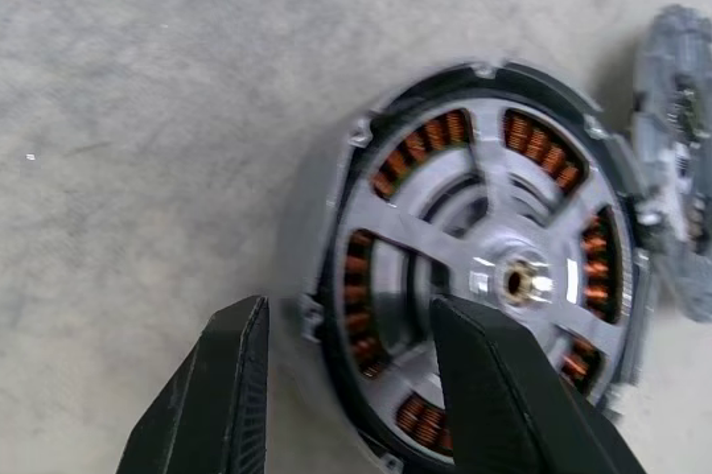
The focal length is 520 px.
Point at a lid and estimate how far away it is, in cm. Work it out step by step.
Position in the image: (674, 123)
Edge pixels: (675, 5), (675, 295)
Size in pixels = 295 - 5 = 290 px
True size ≈ 8.7 cm
Distance from the camera = focal length × true size / size in pixels = 520 × 8.7 / 290 = 15.6 cm
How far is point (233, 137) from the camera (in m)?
0.121
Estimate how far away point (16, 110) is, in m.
0.106
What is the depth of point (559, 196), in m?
0.114
